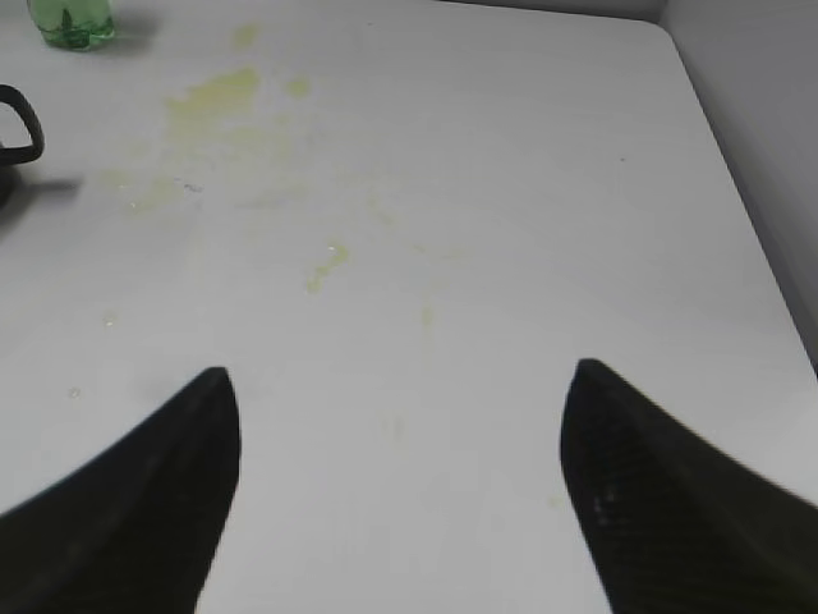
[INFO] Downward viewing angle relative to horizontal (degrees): 54°
